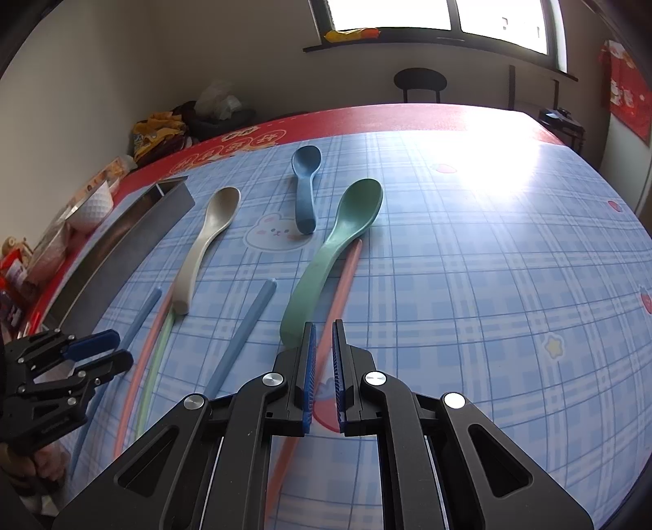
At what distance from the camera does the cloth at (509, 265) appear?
I'd say 5.6 inches.
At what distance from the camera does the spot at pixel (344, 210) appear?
I'd say 7.8 inches.
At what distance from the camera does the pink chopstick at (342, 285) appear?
I'd say 6.2 inches.
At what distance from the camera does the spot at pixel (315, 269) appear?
I'd say 5.9 inches.
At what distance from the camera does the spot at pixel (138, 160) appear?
I'd say 27.6 inches.
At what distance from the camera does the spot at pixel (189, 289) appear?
I'd say 6.8 inches.
